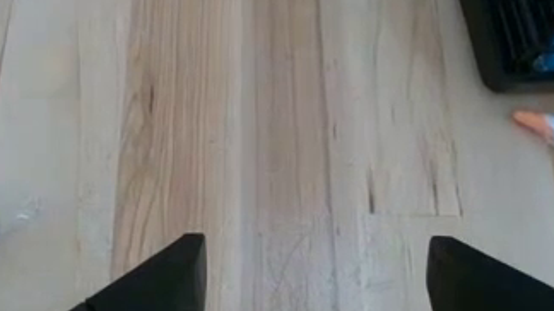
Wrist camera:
closest between the spot at (383, 149) and the spot at (62, 291): spot at (62, 291)
camera depth of the spot at (318, 303) (cm): 19.3
lens-to-spot at (486, 86) distance (cm): 23.9
the spot at (508, 40) depth from viewpoint (cm): 23.1
the spot at (347, 207) depth (cm): 20.8
depth reading for the spot at (16, 29) (cm): 20.2
